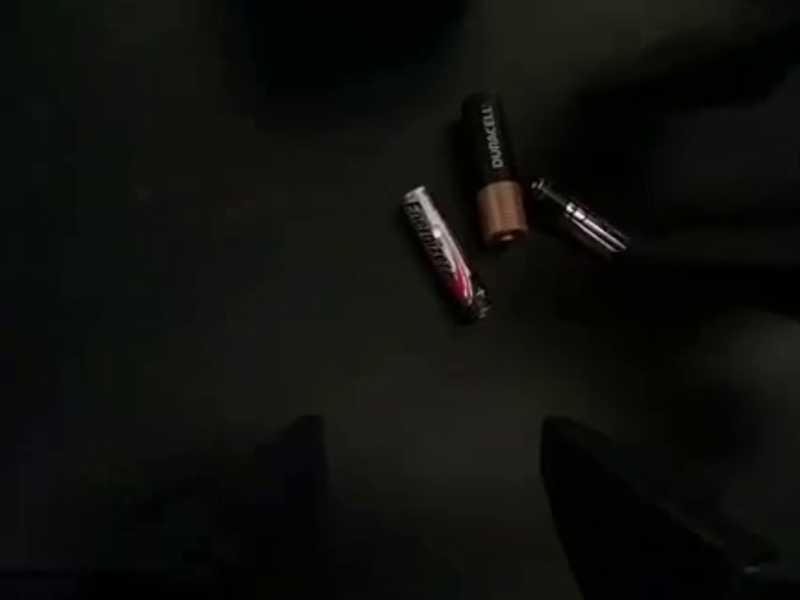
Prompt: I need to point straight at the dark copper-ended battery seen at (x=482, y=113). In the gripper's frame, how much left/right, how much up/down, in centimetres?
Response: Right 2.4 cm, then up 5.8 cm.

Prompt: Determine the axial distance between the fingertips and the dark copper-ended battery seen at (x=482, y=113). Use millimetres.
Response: 116 mm.

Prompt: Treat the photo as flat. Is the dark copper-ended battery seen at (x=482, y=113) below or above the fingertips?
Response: Above.

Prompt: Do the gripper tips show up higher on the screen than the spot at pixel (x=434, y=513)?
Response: Yes.

